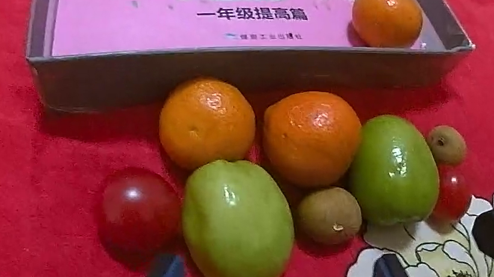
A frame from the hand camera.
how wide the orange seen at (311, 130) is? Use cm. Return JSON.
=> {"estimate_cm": 4.0}
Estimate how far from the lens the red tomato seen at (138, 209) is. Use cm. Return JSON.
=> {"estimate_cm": 12.0}
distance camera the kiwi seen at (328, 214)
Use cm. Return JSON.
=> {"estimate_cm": 14.7}
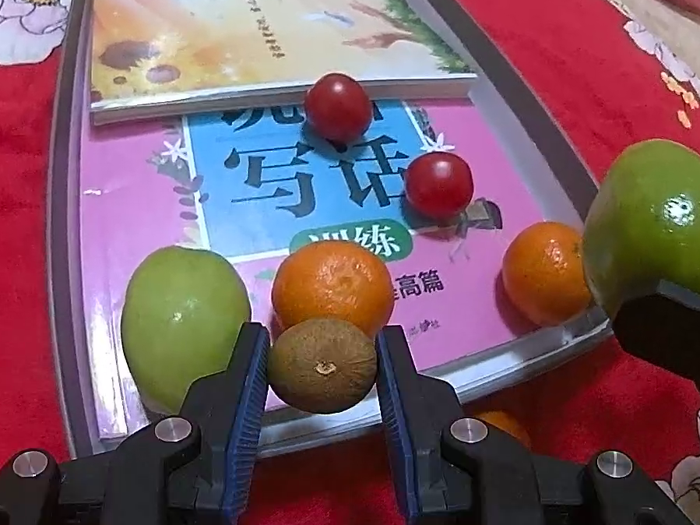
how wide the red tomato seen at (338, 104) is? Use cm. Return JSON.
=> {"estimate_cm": 3.0}
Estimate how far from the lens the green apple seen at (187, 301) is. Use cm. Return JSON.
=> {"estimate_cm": 12.2}
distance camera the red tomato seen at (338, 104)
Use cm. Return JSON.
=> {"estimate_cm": 20.2}
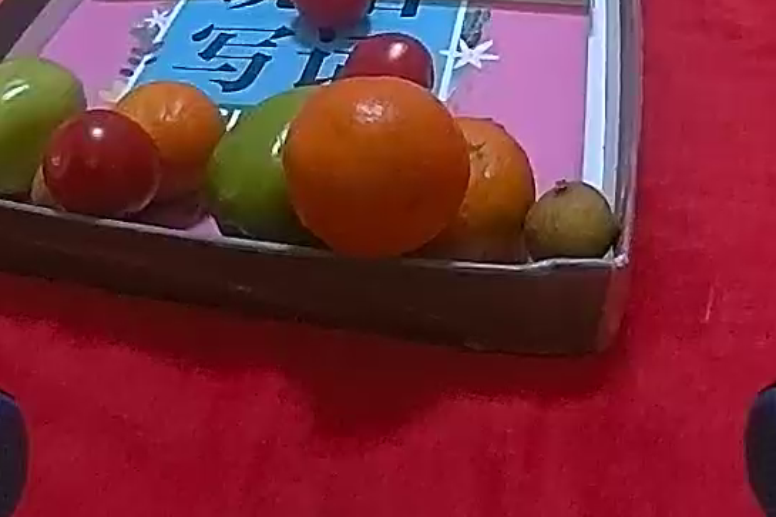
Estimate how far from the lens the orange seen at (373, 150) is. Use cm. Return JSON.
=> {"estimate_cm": 18.6}
